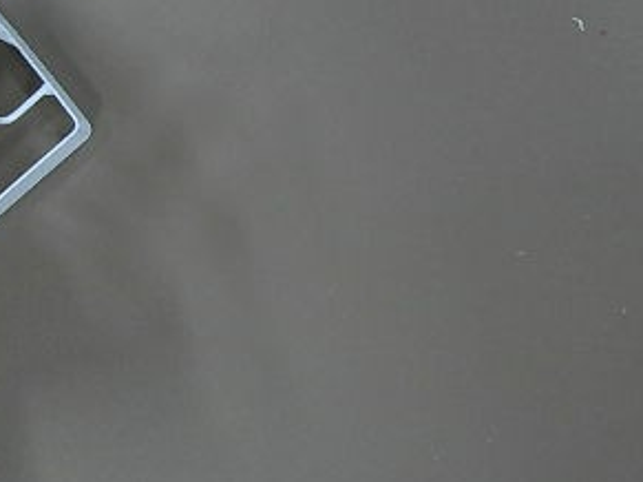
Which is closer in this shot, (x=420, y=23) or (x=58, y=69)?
(x=420, y=23)

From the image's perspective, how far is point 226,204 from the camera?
0.472m

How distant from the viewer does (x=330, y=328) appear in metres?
0.458

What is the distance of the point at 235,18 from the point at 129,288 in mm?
133

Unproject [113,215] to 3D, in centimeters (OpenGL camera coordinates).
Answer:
(-9.5, 1.2, -48.2)

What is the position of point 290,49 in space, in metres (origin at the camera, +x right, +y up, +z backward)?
(-0.014, 0.088, -0.471)

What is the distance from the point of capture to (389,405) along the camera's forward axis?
45.1 cm

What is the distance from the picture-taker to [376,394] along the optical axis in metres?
0.452

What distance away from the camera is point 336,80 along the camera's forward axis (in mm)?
465

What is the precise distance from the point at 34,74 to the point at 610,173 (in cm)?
27.2

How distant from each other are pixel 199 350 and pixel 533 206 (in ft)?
0.529

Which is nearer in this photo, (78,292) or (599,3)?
(599,3)

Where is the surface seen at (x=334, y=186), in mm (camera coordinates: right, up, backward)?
(6, 24, -462)

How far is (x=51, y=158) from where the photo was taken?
0.481 metres

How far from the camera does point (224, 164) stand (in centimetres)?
47.3

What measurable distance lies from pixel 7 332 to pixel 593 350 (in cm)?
26.4

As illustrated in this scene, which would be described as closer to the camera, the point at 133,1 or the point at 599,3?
the point at 599,3

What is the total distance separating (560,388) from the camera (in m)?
0.437

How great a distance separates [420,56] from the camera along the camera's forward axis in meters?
0.458

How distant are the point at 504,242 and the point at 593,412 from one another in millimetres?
80

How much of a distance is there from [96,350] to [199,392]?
52mm
